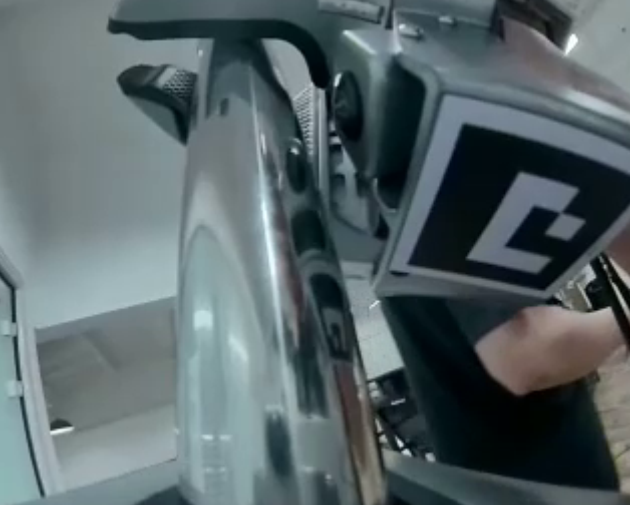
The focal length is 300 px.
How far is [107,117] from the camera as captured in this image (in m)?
1.882

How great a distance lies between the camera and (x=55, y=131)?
5.531 ft

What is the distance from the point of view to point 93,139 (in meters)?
1.918

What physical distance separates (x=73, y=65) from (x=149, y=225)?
122.9 cm

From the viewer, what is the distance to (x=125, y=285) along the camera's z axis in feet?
5.426

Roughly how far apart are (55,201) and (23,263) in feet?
2.144

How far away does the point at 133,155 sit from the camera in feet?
7.192

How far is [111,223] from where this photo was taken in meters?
1.854

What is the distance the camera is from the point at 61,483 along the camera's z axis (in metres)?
0.877

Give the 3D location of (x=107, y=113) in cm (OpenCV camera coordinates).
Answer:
(-148.8, -108.4, 186.5)

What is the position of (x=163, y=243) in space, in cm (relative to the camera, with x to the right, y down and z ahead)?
(-104.1, -8.3, 193.9)

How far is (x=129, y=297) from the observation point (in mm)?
1622

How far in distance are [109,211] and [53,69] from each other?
1059 mm

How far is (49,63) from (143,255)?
1.444 metres

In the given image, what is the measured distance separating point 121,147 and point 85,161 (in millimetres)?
314

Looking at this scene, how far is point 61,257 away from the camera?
1.564 metres

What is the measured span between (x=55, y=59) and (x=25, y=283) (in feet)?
4.712

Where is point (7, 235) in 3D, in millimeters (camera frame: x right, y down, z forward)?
(-1636, -153, 1159)
